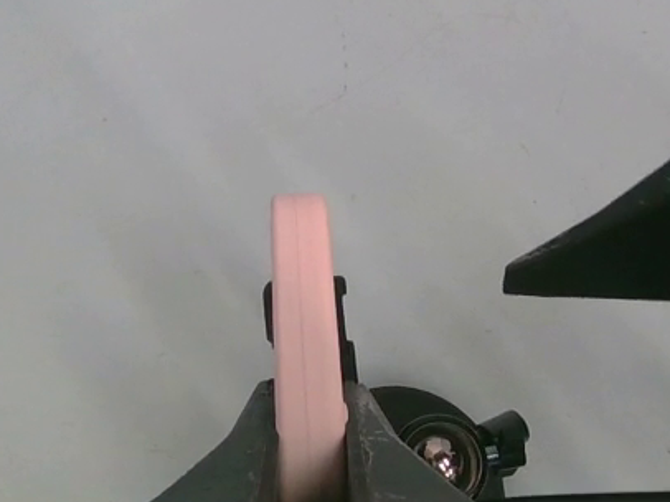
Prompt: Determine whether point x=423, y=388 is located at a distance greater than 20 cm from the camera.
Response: yes

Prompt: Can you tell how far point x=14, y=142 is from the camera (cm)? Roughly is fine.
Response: 43 cm

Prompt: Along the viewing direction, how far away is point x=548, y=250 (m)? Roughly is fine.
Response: 0.21 m

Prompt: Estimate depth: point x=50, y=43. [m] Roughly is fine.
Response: 0.46 m

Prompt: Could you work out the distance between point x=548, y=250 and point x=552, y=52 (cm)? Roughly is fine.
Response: 30 cm

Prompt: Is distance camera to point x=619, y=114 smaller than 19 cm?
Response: no

